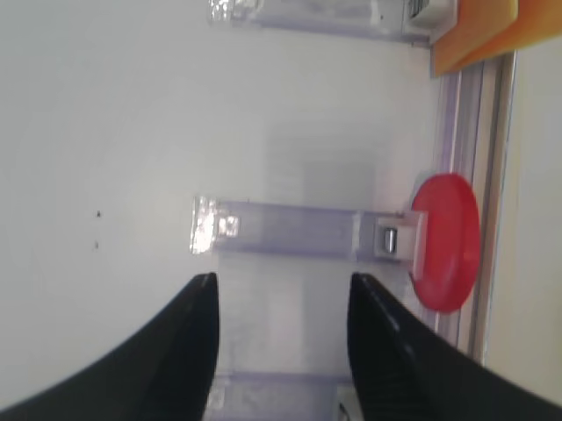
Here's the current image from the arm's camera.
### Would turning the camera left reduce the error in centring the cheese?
No.

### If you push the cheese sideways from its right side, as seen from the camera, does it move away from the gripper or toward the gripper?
Toward the gripper.

